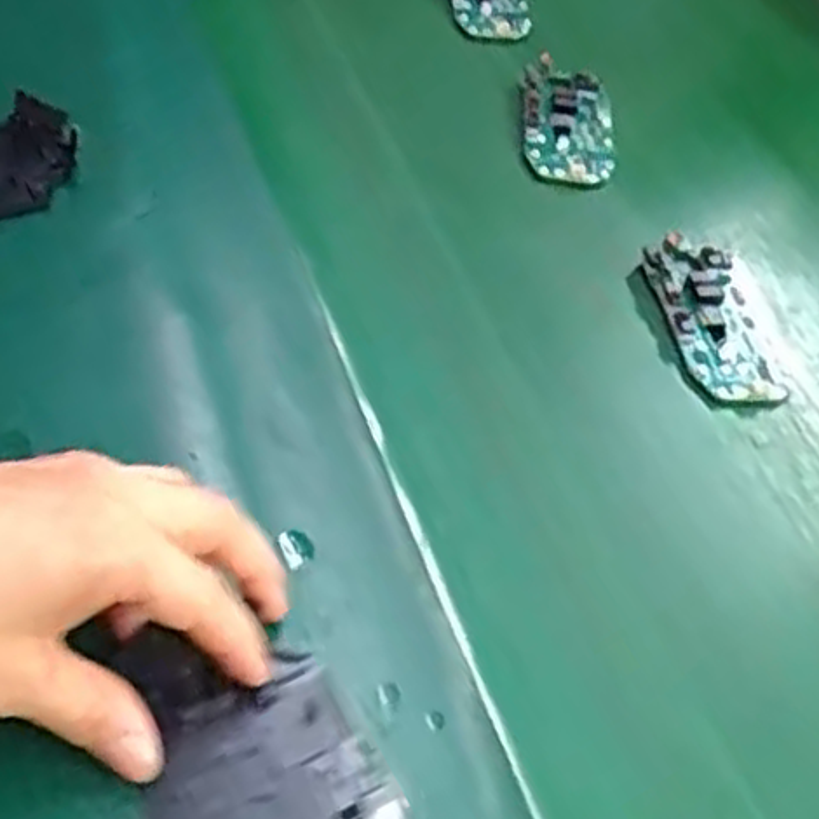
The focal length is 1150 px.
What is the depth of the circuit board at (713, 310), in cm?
49.3
